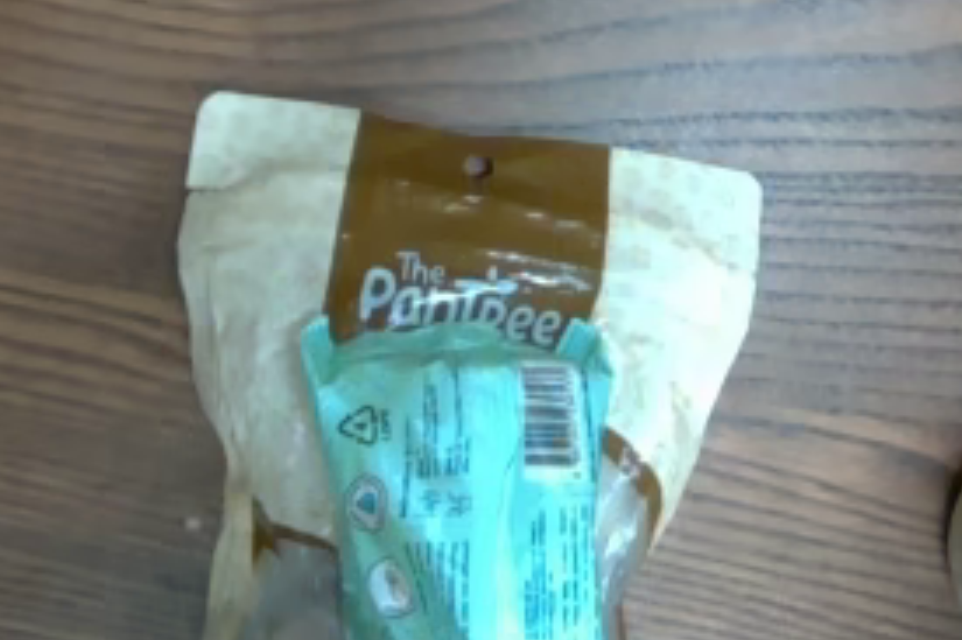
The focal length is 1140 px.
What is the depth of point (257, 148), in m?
0.303
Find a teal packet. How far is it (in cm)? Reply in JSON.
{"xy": [460, 414], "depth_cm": 26.5}
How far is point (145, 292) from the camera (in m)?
0.316
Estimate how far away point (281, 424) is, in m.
0.278
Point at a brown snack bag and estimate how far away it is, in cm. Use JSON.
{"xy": [376, 222], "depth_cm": 29.2}
